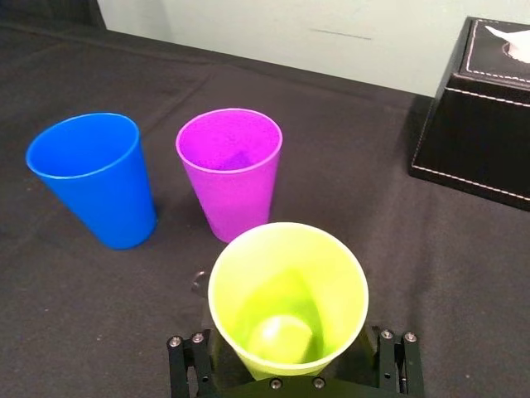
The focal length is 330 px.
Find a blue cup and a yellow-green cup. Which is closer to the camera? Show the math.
Blue cup: pixel (87, 157), depth ≈ 22.7 cm
Yellow-green cup: pixel (287, 288), depth ≈ 17.9 cm
Comparison: 17.9 < 22.7
Closer to the camera: yellow-green cup
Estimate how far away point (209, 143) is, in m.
0.226
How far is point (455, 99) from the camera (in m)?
0.231
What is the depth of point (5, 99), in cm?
38.4
